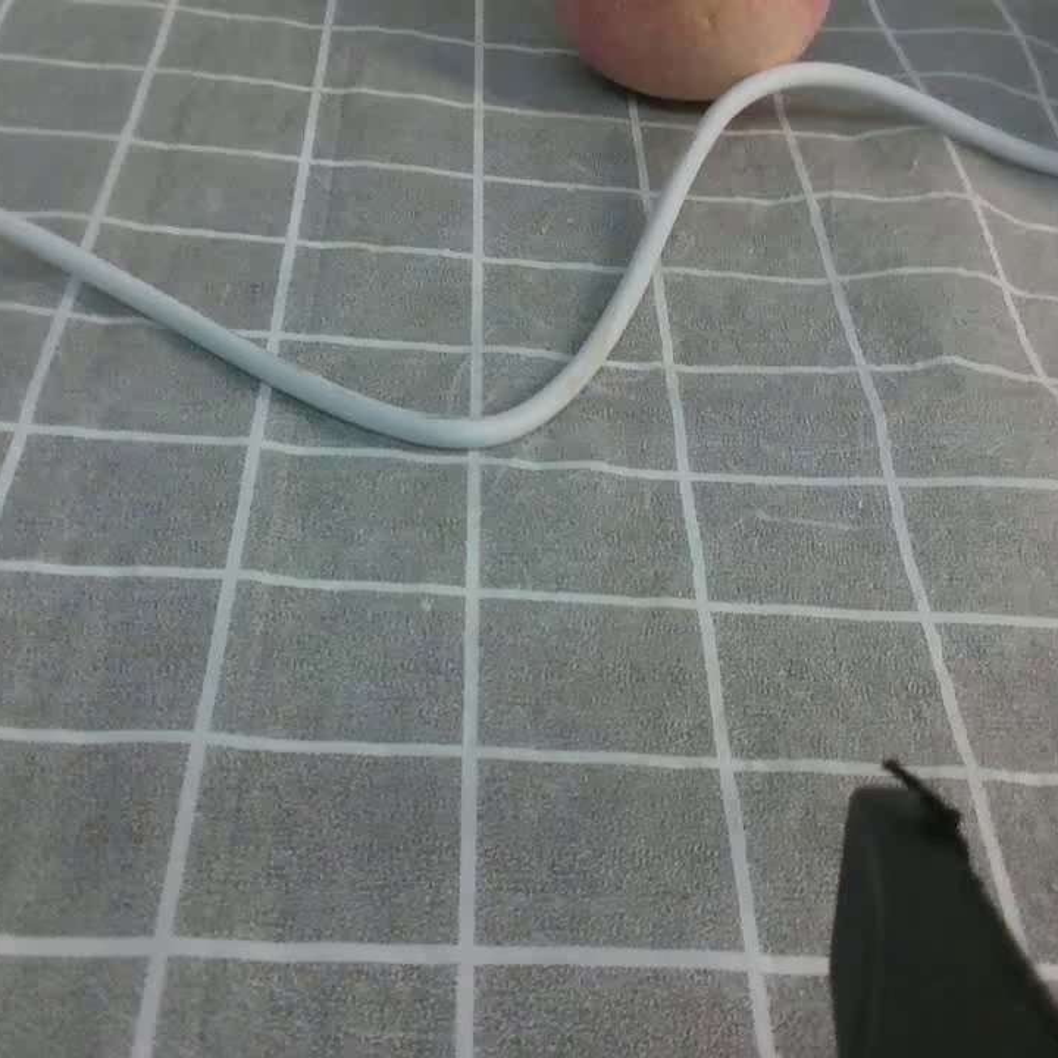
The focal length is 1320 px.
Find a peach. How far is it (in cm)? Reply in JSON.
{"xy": [672, 46], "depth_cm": 38.0}
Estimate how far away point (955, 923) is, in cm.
8.9
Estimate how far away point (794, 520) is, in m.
0.282
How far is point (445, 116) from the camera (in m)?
0.370
